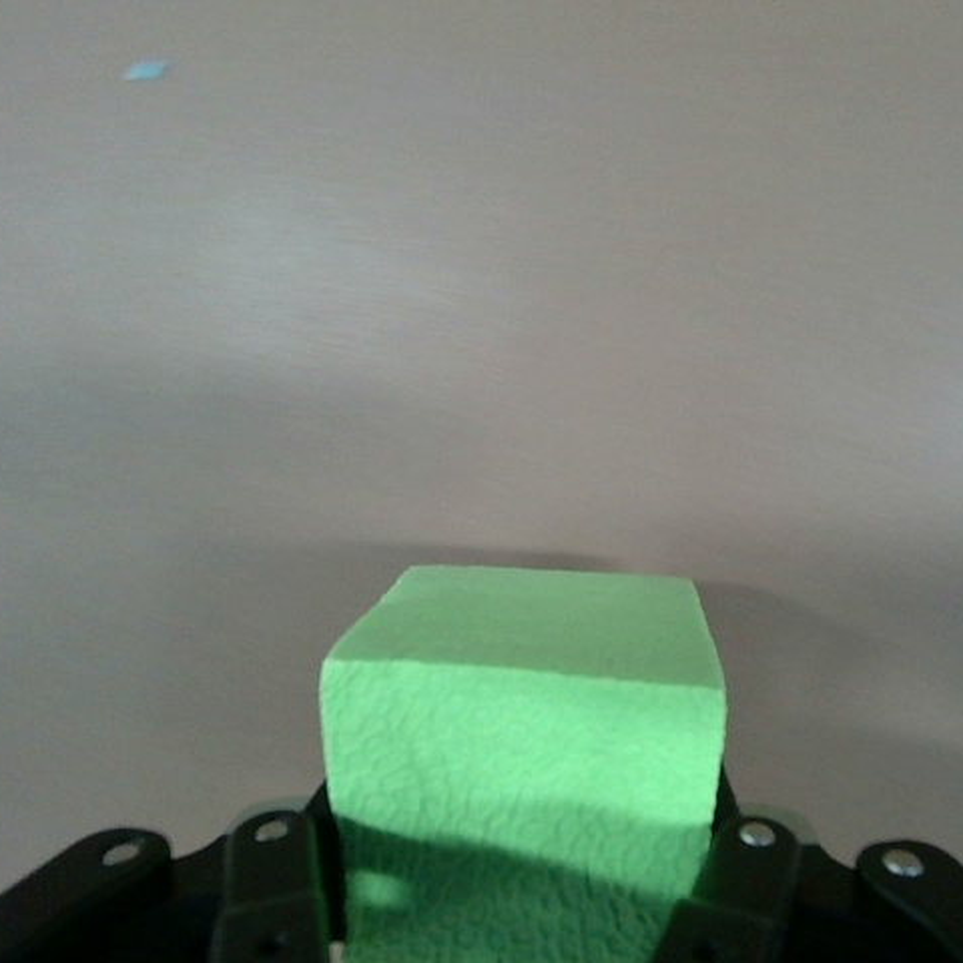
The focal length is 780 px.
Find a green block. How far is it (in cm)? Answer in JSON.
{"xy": [524, 723], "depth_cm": 11.3}
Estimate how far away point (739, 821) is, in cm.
11.8
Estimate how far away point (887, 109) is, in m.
0.182
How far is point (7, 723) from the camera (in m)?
0.216
